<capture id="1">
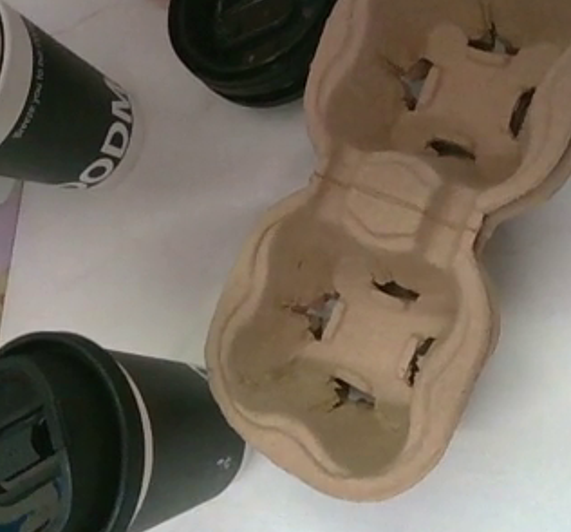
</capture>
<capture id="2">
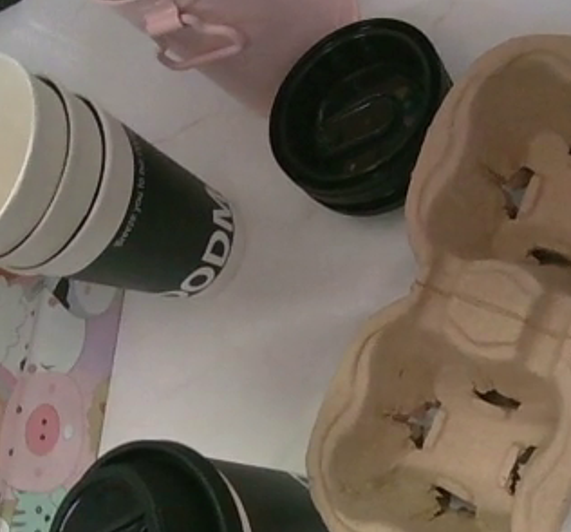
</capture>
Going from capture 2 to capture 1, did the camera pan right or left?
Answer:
Right
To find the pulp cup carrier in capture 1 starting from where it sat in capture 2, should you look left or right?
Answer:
Left
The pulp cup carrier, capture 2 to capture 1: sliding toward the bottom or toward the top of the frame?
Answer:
Toward the top
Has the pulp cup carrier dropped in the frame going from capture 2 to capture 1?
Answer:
No
